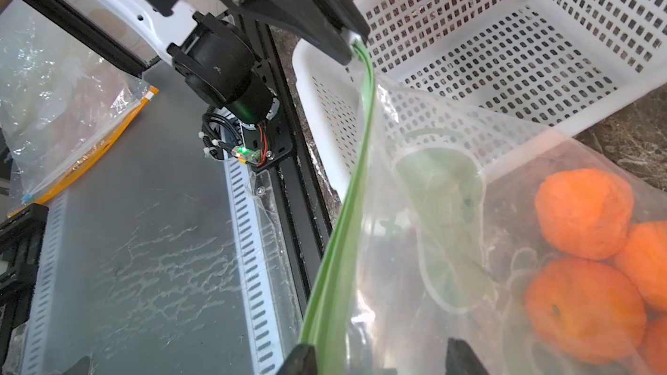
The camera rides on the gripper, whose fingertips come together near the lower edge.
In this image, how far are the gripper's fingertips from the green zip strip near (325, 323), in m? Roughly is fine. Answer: 0.02 metres.
